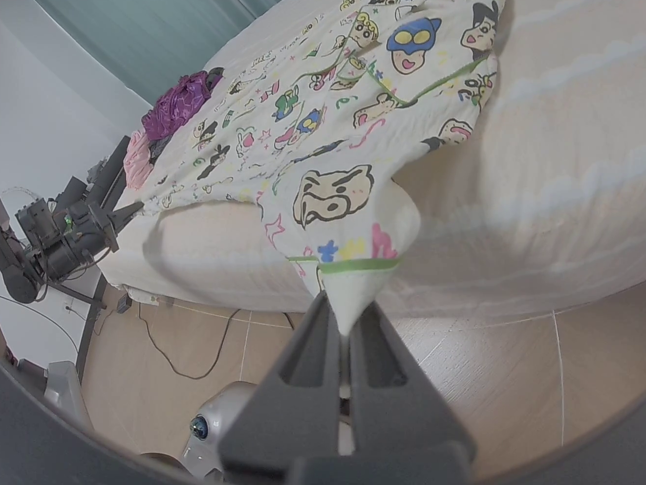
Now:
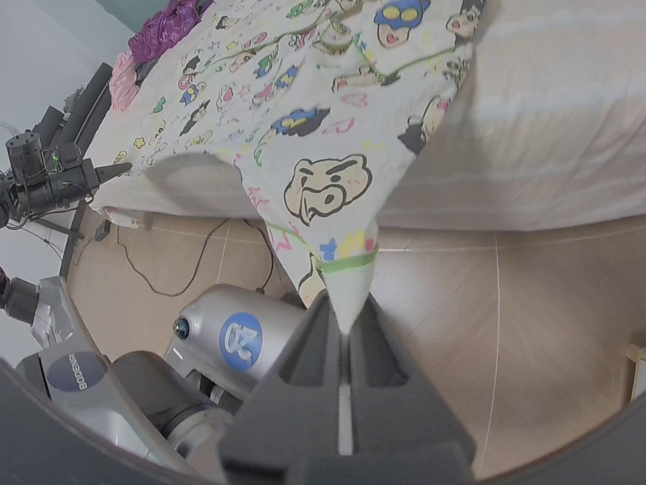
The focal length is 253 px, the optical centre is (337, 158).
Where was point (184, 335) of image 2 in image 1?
[202, 435]
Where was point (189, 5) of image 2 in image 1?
[199, 81]
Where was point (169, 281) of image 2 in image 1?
[191, 362]
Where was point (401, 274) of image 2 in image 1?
[447, 358]
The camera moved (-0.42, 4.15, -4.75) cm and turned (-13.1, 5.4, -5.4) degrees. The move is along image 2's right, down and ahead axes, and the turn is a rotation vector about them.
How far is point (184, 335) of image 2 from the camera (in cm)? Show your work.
Match in image 1: (202, 435)
Lens distortion: too large to triangulate
Depth by eye ≈ 37.9 cm
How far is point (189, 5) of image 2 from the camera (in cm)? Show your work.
Match in image 1: (199, 81)
Lens distortion: too large to triangulate
Depth by eye ≈ 70.1 cm
